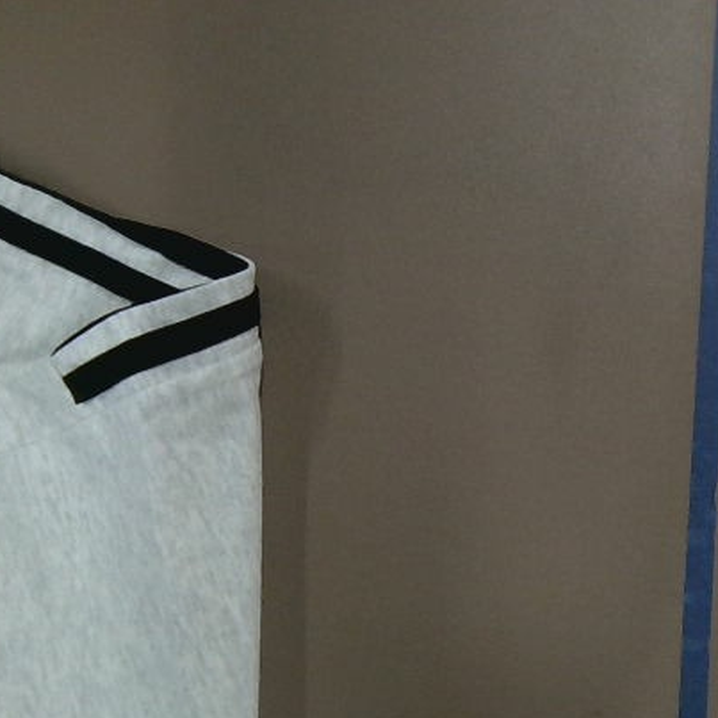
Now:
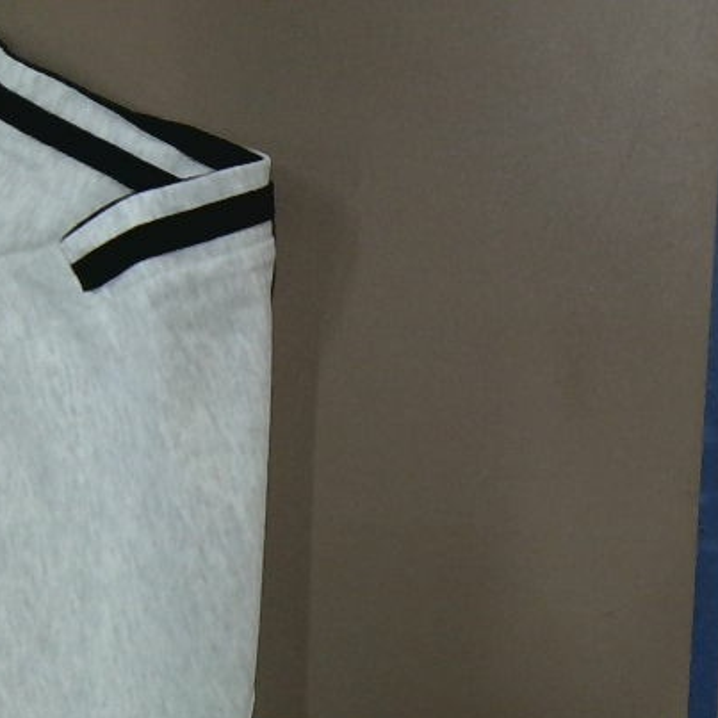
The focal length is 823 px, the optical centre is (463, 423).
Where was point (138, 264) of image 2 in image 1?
[128, 378]
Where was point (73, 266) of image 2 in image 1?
[65, 379]
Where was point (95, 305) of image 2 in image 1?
[87, 416]
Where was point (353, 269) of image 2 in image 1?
[340, 368]
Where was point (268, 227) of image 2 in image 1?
[254, 332]
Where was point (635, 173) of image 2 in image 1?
[612, 267]
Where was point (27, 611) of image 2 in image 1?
[28, 717]
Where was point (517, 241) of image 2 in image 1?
[500, 336]
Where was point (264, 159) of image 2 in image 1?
[249, 266]
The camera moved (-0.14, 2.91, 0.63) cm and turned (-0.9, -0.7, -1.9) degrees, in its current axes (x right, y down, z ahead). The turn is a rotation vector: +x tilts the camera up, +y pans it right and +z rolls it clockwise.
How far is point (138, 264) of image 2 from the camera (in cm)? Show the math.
Match in image 1: (128, 378)
Lens distortion: small
With the camera's turn undone = (128, 378) rotated by (0.9, 0.7, 1.9) degrees = (141, 354)
Disparity in y = 354 - 264 = 90 px
Pixels from centre = 354 - 423 = -69 px
Depth = (focal length * move down - pixels from centre * move ahead) / disparity = (823 * 2.91 - (-69) * 0.63) / 90 = (2394.93 - (-43.47)) / 90 = 2438.4 / 90 = 27.1 cm
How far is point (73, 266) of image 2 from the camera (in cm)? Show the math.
Match in image 1: (65, 379)
Lens distortion: small
With the camera's turn undone = (65, 379) rotated by (0.9, 0.7, 1.9) degrees = (79, 353)
Disparity in y = 353 - 266 = 87 px
Pixels from centre = 353 - 423 = -70 px
Depth = (focal length * move down - pixels from centre * move ahead) / disparity = (823 * 2.91 - (-70) * 0.63) / 87 = (2394.93 - (-44.1)) / 87 = 2439.03 / 87 = 28.0 cm
